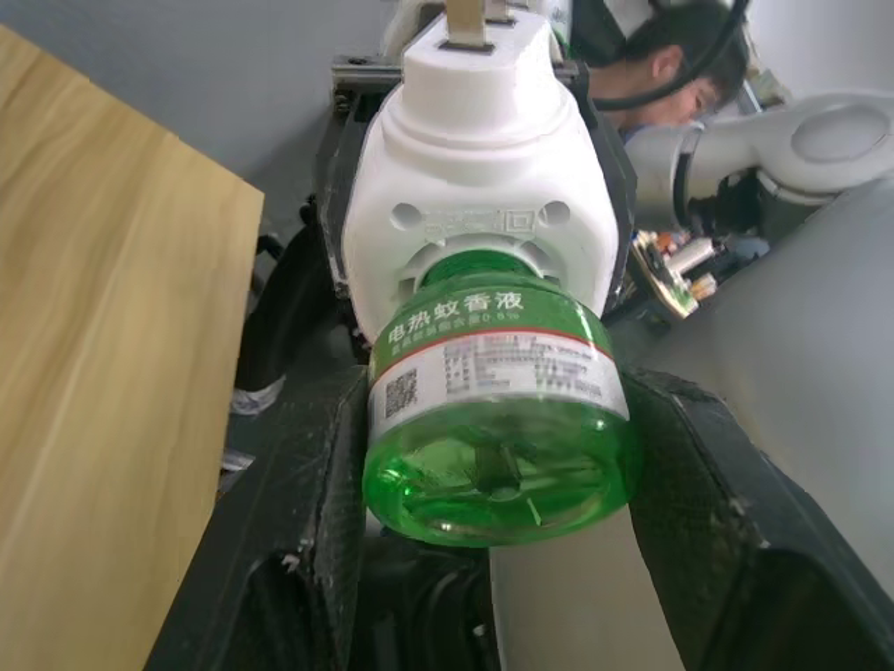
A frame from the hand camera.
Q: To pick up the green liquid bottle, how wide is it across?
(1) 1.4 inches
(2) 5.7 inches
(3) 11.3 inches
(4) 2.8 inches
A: 1
